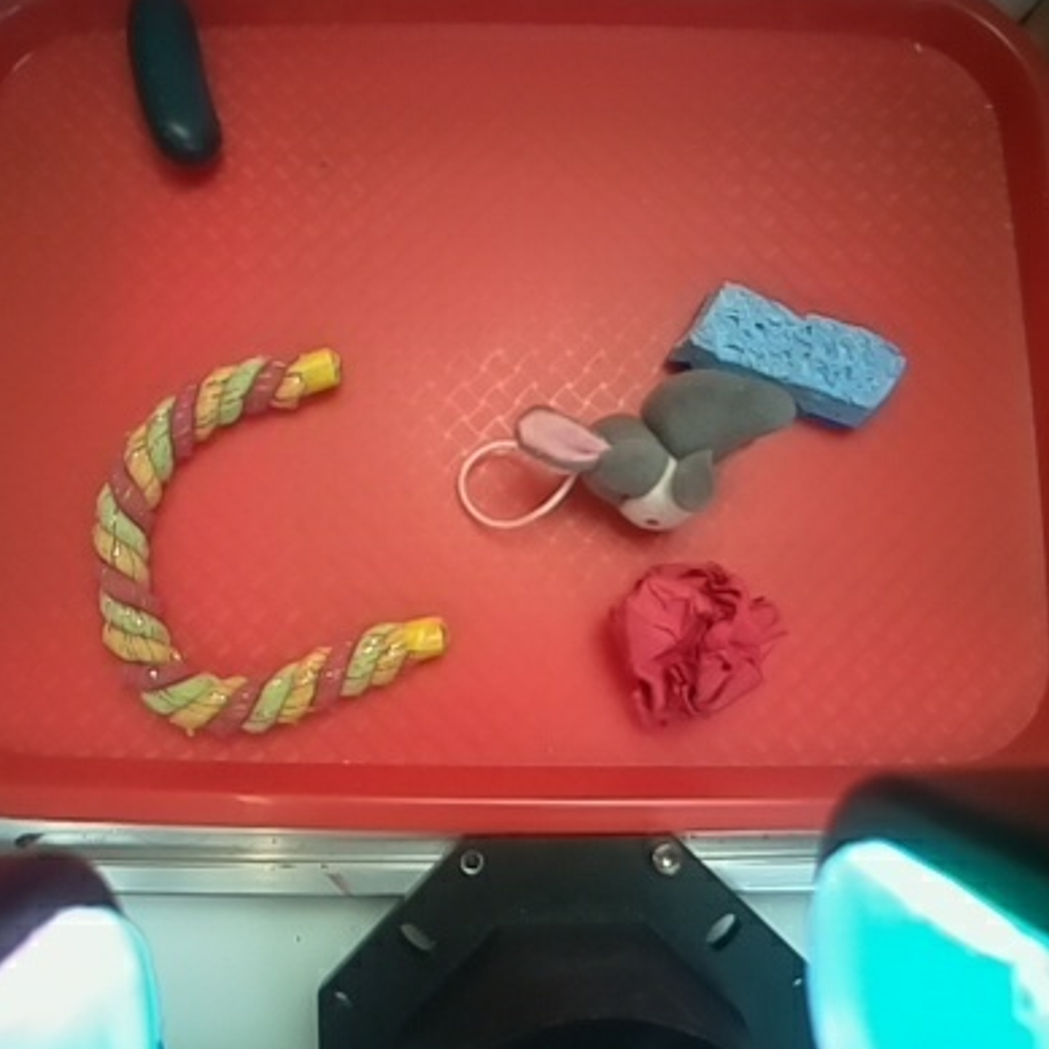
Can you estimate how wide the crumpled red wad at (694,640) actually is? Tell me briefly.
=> Roughly 0.047 m.
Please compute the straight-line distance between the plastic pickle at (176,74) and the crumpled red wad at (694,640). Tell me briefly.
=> About 0.261 m.
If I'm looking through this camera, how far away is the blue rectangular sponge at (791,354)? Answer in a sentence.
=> The camera is 0.289 m from the blue rectangular sponge at (791,354).
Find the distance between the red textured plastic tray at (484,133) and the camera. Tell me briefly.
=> Around 0.319 m.
